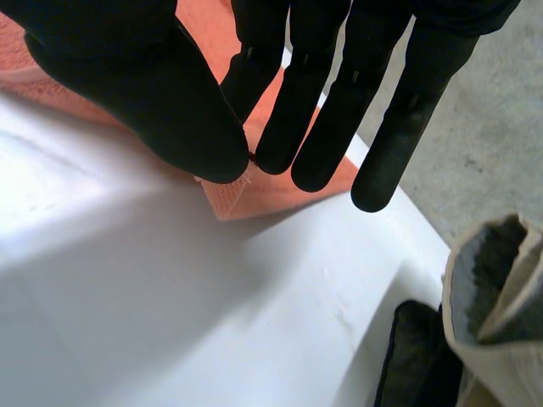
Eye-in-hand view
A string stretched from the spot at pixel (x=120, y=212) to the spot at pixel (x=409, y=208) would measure 19 inches.
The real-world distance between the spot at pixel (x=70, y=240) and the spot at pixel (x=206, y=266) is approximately 3 inches.
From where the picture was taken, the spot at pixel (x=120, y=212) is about 7 inches away.
